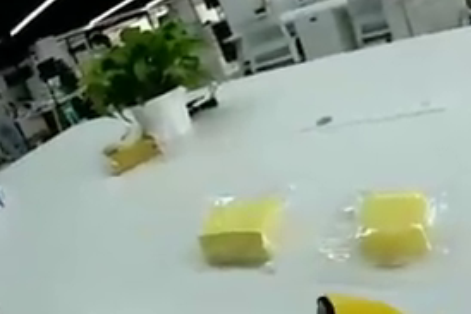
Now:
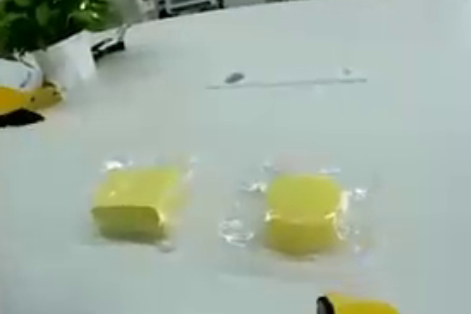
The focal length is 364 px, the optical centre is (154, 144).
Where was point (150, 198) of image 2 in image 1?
[253, 224]
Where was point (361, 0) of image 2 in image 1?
[434, 37]
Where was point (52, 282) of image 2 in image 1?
[158, 305]
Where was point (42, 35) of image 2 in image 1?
[140, 90]
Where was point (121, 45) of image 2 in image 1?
[213, 101]
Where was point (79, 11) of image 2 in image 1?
[174, 67]
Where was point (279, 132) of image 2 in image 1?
[369, 163]
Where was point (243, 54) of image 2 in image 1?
[329, 98]
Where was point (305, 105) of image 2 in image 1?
[390, 137]
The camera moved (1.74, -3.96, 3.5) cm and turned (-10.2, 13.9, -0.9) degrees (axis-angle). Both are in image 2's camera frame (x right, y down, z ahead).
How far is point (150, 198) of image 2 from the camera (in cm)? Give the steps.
Match in image 1: (253, 224)
Lens distortion: too large to triangulate
Depth by eye ~ 38.0 cm
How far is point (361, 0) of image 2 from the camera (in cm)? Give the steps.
Match in image 1: (434, 37)
Lens distortion: too large to triangulate
Depth by eye ~ 88.7 cm
